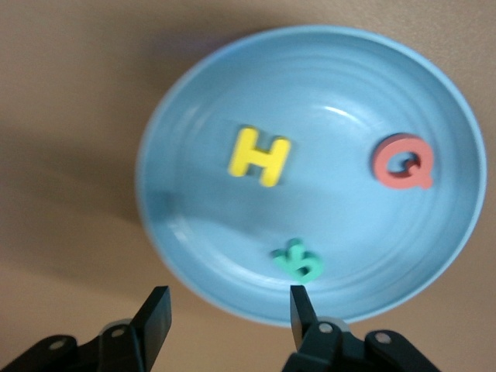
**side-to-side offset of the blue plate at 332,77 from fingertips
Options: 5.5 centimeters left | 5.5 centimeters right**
5.5 centimeters right

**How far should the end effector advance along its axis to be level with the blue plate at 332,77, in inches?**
0.4 inches.

